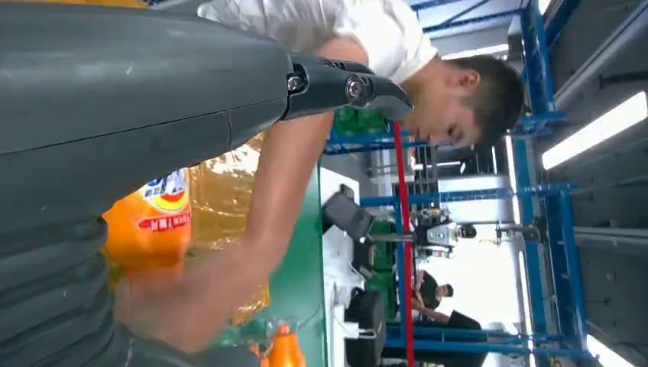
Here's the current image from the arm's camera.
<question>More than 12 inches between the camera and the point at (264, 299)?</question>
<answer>yes</answer>
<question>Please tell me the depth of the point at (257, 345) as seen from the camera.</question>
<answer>20.0 inches</answer>
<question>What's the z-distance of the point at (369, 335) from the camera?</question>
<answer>37.1 inches</answer>
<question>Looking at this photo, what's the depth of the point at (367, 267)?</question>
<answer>48.5 inches</answer>
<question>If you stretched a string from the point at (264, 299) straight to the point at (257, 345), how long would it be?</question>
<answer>3.8 inches</answer>
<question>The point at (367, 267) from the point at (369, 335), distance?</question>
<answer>12.4 inches</answer>
